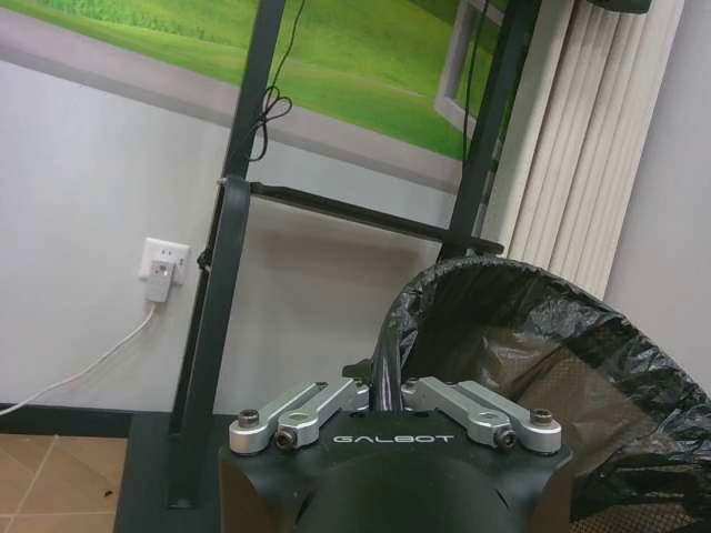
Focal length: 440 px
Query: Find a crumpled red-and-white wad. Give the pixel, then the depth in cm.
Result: The camera can't see the crumpled red-and-white wad from here.
